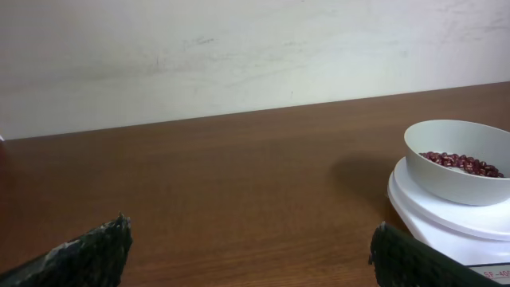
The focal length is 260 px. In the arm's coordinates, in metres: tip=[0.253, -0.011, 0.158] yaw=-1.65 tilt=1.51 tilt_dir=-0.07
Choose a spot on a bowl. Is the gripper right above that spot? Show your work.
Bowl: at (475, 139)
Where the gripper would land: below the image
Error right in the image ≈ 0.261 m
Error up in the image ≈ 0.211 m
Image right, in the arm's axes = (cos(yaw), sin(yaw)) = (cos(-1.65), sin(-1.65)) = (-0.079, -0.997)
Image up, in the arm's axes = (-sin(yaw), cos(yaw)) = (0.997, -0.079)
Move = error right × image right + error up × image up = 0.261 × (-0.079, -0.997) + 0.211 × (0.997, -0.079) = (0.190, -0.277) m
New position = tip + move = (0.253, -0.011) + (0.190, -0.277) = (0.443, -0.288) m
Length of the move = √(0.190² + (-0.277)²) = 0.336 m
Lined up (within 0.02 m)? 0.336 ≥ 0.02, so no
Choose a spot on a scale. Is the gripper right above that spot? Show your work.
Scale: at (463, 229)
Where the gripper would land: below the image
Error right in the image ≈ 0.190 m
Error up in the image ≈ 0.110 m
Image right, in the arm's axes = (cos(yaw), sin(yaw)) = (cos(-1.65), sin(-1.65)) = (-0.079, -0.997)
Image up, in the arm's axes = (-sin(yaw), cos(yaw)) = (0.997, -0.079)
Move = error right × image right + error up × image up = 0.190 × (-0.079, -0.997) + 0.110 × (0.997, -0.079) = (0.095, -0.198) m
New position = tip + move = (0.253, -0.011) + (0.095, -0.198) = (0.348, -0.209) m
Length of the move = √(0.095² + (-0.198)²) = 0.220 m
Lined up (within 0.02 m)? 0.220 ≥ 0.02, so no
